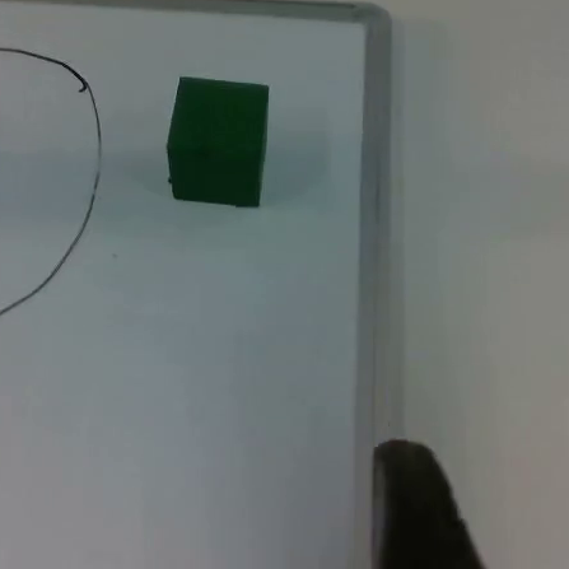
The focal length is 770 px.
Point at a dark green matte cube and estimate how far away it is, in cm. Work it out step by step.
Location: (215, 148)
Endpoints: (211, 201), (223, 81)
Size in pixels = sqrt((223 - 211)**2 + (201 - 81)**2) = 121 px
Actual size ~ 6.6 cm
Depth = focal length * actual size / size in pixels = 770 * 6.6 / 121 = 42.0 cm
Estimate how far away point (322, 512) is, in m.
0.36
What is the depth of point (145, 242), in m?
0.43
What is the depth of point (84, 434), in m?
0.38
